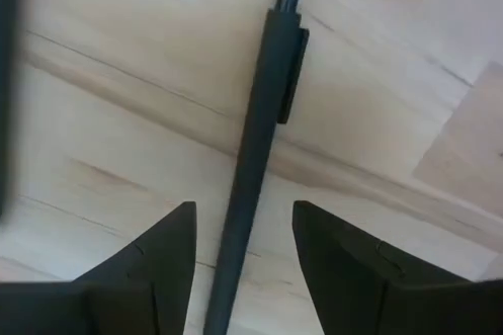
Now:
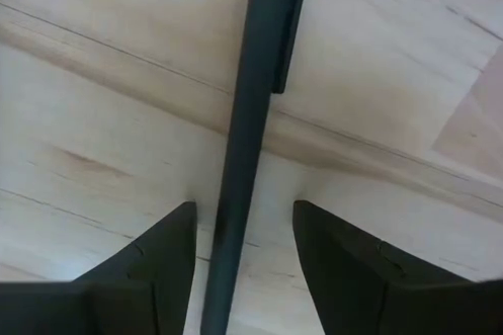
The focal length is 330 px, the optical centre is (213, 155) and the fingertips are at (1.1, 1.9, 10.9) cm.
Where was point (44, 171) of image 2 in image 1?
[70, 183]
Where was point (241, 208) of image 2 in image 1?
[246, 218]
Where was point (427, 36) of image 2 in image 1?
[409, 80]
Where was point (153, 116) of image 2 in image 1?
[171, 139]
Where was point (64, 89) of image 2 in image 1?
[93, 112]
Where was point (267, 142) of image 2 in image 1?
[271, 163]
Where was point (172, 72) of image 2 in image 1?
[192, 102]
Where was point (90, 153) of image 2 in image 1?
[111, 168]
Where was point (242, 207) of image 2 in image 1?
[247, 216]
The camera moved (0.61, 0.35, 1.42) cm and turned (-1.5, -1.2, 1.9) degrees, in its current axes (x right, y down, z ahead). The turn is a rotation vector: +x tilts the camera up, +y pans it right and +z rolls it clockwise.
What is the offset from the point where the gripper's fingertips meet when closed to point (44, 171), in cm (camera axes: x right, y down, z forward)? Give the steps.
Match in image 1: (70, 183)
Lens distortion: small
Corrected for the turn = (70, 183) rotated by (1.5, 1.2, -1.9) degrees = (79, 179)
Parallax in x = 79 - 44 = 35 px
Pixels from centre = 79 - 213 = -134 px
Depth = (focal length * move right - pixels from centre * move ahead) / parallax = (330 * 0.61 - (-134) * 1.42) / 35 = (201.3 - (-190.28)) / 35 = 391.58 / 35 = 11.2 cm
Right of the camera = (x - centre x) * depth / focal length = (44 - 213) * 11.2 / 330 = -5.7 cm
Down from the camera = (y - centre y) * depth / focal length = (171 - 155) * 11.2 / 330 = 0.5 cm
Offset = (right, down, depth) - fingertips = (-5.7, 0.5, 11.2) - (1.1, 1.9, 10.9) = (-6.8, -1.4, 0.3) cm
Between the fingers? no
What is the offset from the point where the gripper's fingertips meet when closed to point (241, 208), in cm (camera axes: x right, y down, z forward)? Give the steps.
Match in image 1: (246, 218)
Lens distortion: small
Corrected for the turn = (246, 218) rotated by (1.5, 1.2, -1.9) degrees = (255, 208)
Parallax in x = 255 - 241 = 14 px
Pixels from centre = 255 - 213 = 42 px
Depth = (focal length * move right - pixels from centre * move ahead) / parallax = (330 * 0.61 - 42 * 1.42) / 14 = (201.3 - 59.64) / 14 = 141.66 / 14 = 10.1 cm
Right of the camera = (x - centre x) * depth / focal length = (241 - 213) * 10.1 / 330 = 0.9 cm
Down from the camera = (y - centre y) * depth / focal length = (208 - 155) * 10.1 / 330 = 1.6 cm
Offset = (right, down, depth) - fingertips = (0.9, 1.6, 10.1) - (1.1, 1.9, 10.9) = (-0.2, -0.3, -0.8) cm
Between the fingers? yes
